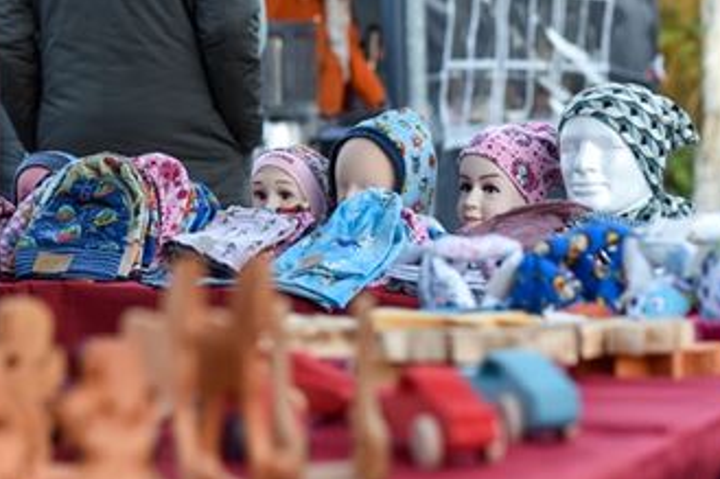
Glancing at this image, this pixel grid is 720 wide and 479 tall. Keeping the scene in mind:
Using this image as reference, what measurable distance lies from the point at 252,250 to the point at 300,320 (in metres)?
2.07

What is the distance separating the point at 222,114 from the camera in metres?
5.28

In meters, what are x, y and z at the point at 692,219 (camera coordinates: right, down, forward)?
(0.48, -0.03, 2.96)

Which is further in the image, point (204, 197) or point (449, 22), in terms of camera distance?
point (449, 22)

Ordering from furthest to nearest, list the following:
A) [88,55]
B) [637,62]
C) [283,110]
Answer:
[637,62]
[283,110]
[88,55]

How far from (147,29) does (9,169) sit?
0.60m

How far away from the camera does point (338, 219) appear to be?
161 inches

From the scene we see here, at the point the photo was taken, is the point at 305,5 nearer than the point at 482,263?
No

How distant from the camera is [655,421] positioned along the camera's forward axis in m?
2.05

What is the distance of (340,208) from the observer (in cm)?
409

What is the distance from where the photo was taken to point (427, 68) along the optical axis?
9365 millimetres

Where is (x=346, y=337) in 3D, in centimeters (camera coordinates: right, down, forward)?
(-1, 10, 212)

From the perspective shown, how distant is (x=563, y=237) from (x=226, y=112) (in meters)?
2.46

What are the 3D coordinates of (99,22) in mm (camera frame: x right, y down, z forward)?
(-672, -559, 5253)

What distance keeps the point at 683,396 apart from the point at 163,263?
2.30 m

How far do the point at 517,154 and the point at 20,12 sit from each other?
180 cm

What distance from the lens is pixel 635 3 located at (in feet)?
37.1

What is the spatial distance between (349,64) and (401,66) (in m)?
0.26

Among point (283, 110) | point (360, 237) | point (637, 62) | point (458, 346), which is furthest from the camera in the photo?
point (637, 62)

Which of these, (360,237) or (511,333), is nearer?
(511,333)

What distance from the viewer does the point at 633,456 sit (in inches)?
73.6

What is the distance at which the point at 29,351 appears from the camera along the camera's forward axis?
1485 mm

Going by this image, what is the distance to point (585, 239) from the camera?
9.33 ft
